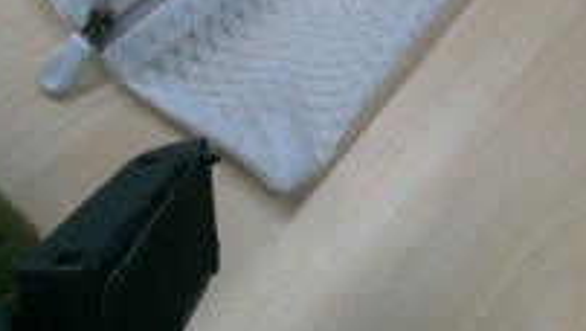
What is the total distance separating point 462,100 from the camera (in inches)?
7.35

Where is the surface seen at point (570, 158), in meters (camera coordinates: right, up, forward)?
(0.081, 0.002, 0.174)

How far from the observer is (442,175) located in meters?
0.174

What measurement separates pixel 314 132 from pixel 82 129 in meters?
0.066

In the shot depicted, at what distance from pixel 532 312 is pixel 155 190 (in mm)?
109

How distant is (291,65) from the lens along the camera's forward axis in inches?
7.67

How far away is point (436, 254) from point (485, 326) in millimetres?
22

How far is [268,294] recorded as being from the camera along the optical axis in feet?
0.531

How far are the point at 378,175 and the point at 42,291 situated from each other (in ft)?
0.386

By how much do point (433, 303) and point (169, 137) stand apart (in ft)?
0.286

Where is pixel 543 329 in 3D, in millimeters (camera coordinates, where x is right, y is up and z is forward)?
(63, -41, 152)

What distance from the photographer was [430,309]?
0.157 m

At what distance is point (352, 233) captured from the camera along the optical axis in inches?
6.62

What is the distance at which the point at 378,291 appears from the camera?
0.160m

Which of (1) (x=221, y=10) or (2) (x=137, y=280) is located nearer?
(2) (x=137, y=280)

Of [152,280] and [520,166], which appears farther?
[520,166]

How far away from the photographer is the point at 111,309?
7.1 cm

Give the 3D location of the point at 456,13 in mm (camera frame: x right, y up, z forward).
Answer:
(55, 51, 204)

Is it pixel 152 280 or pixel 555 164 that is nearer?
pixel 152 280

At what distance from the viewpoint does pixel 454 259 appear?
162 millimetres

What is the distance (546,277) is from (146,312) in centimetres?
11.5
